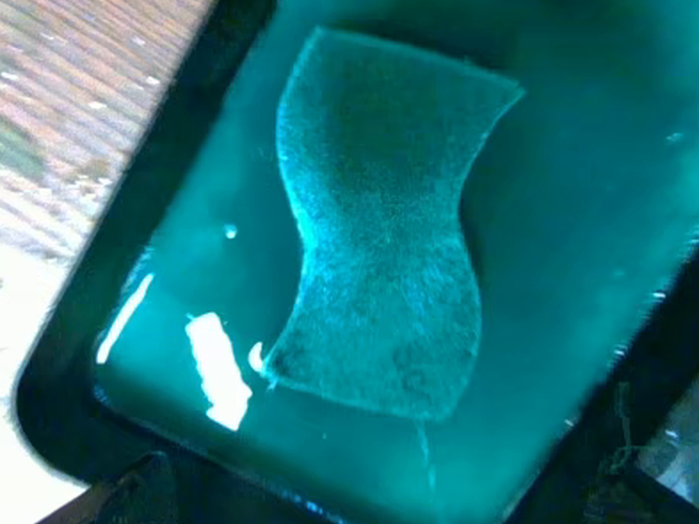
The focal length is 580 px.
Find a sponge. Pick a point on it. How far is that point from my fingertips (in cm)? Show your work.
Where the fingertips would meet: pixel (376, 487), depth ≈ 9.5 cm
Sponge: pixel (379, 254), depth ≈ 18.6 cm
Ahead = object depth − fingertip depth = 18.6 − 9.5 = 9.1 cm
Right of the fingertips ≈ 0.0 cm
Down from the fingertips ≈ -4.3 cm
Straight-line distance = √(ahead² + right² + down²) = √(9.1² + 0.0² + (-4.3)²) = 10.1 cm
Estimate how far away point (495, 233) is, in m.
0.211
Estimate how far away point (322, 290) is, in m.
0.192
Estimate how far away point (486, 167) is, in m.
0.205
